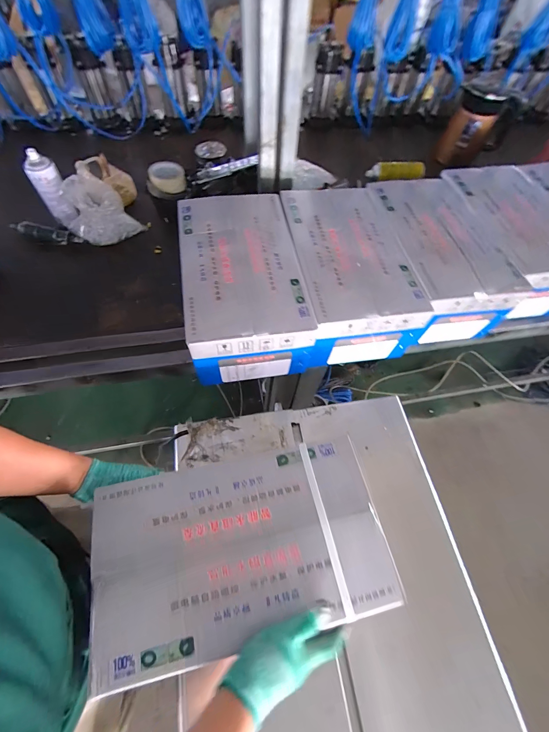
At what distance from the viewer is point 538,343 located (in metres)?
1.599

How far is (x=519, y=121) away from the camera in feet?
4.039

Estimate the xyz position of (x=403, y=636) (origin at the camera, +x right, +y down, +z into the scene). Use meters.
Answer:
(0.220, 0.462, 0.520)

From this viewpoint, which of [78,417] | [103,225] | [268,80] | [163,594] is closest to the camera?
[163,594]

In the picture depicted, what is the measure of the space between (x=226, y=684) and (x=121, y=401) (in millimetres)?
1300

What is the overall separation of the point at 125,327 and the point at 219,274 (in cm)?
29.6

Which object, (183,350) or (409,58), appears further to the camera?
(409,58)

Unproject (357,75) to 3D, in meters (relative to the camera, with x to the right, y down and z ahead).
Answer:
(0.282, -0.993, 1.043)

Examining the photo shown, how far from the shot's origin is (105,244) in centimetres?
82.6

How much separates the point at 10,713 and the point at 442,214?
985 millimetres

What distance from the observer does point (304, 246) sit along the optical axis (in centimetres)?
63.5

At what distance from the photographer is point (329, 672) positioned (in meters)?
0.521

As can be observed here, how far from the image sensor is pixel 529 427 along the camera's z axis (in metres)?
1.415

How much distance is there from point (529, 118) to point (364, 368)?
3.947 ft

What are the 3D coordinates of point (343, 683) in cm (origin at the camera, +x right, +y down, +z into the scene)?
(11.3, 52.5, 50.4)

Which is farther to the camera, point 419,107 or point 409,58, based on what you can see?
point 419,107

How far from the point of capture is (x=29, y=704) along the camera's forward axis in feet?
0.840

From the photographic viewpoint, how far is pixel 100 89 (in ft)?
3.233

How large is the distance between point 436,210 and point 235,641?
2.954 ft

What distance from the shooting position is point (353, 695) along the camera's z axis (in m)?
0.495

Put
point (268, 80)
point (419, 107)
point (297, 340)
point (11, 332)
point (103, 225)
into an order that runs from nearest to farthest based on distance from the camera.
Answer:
point (297, 340) → point (268, 80) → point (11, 332) → point (103, 225) → point (419, 107)

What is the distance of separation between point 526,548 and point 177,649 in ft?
5.142

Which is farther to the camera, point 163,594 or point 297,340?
point 297,340
